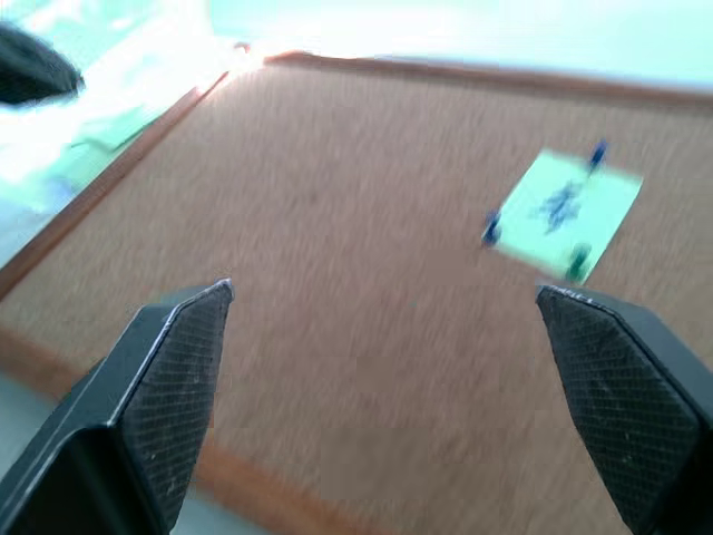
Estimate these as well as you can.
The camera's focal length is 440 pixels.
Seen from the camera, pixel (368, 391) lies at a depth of 0.182 m.
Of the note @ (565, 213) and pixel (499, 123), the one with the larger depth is pixel (499, 123).
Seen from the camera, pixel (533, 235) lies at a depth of 0.211 m.
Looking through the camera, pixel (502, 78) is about 0.283 m away.
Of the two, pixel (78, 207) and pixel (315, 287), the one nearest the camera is pixel (315, 287).
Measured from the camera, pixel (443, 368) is 0.182 m away.
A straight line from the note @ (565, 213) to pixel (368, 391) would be 0.130 m long.
